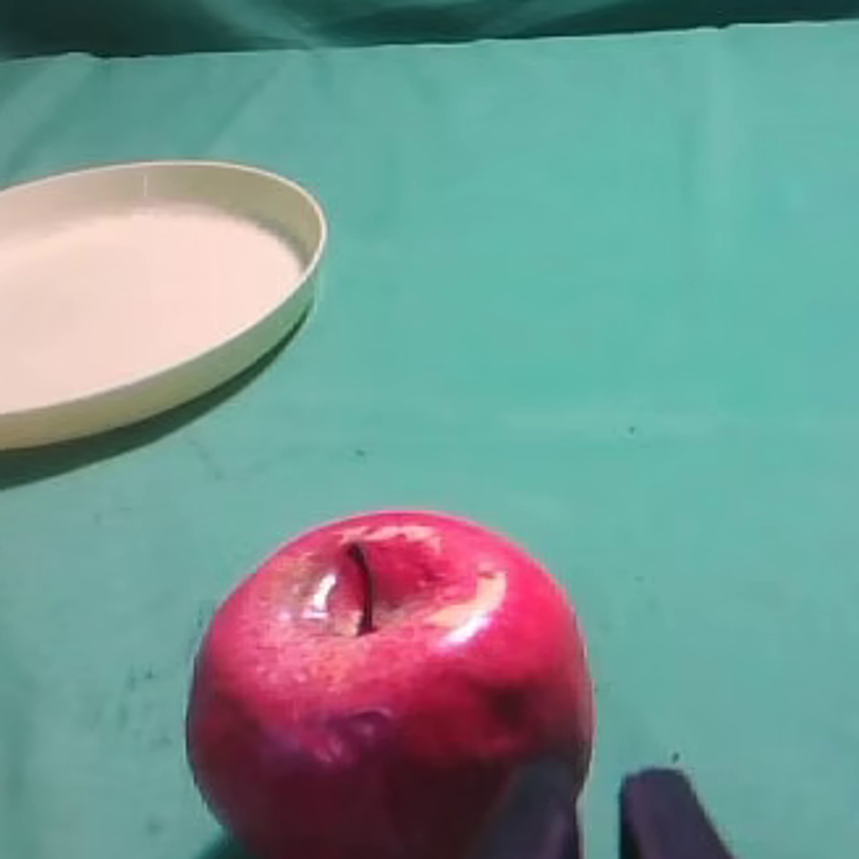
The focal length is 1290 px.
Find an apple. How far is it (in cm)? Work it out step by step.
Location: (396, 661)
Endpoints: (229, 827), (546, 573)
Size in the image = √((546 − 229)² + (827 − 573)²) = 406 px
Real size ≈ 7.4 cm
Distance = focal length × real size ÷ size in the image = 1290 × 7.4 ÷ 406 = 23.5 cm
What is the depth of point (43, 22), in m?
0.718
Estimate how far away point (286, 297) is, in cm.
44.3
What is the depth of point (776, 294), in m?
0.447
